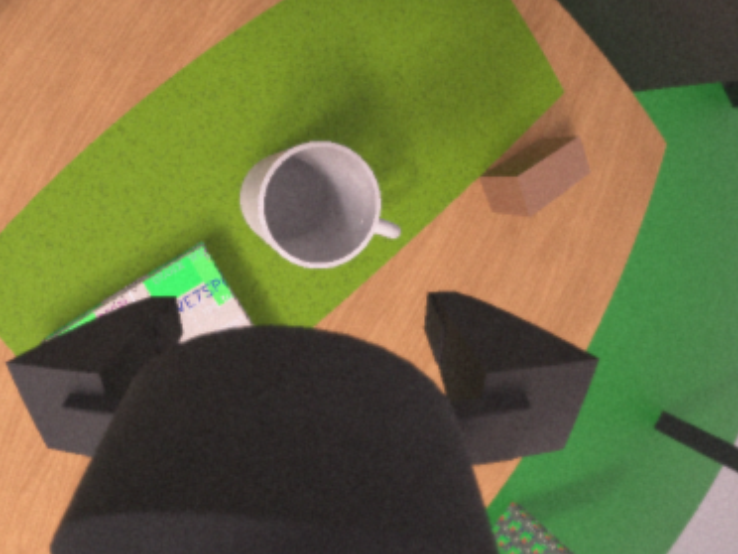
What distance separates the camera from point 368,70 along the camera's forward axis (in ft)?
1.17

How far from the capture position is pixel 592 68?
464 millimetres

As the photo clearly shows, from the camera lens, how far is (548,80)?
1.429 ft

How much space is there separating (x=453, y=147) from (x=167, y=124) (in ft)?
0.86

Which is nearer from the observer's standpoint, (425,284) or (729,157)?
(425,284)

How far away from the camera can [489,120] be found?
41.4 cm

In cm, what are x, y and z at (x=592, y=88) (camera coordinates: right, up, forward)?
(28.9, 22.8, 46.8)

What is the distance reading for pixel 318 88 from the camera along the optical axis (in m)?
0.34

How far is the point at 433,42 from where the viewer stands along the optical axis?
14.75 inches

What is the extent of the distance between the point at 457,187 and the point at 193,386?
0.39 metres

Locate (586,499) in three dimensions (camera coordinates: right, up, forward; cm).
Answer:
(107.3, -109.0, 177.7)

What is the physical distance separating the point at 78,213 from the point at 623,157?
2.072 ft

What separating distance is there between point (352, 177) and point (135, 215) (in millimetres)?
177

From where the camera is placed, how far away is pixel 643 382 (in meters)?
1.73

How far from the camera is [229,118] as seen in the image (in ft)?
1.06

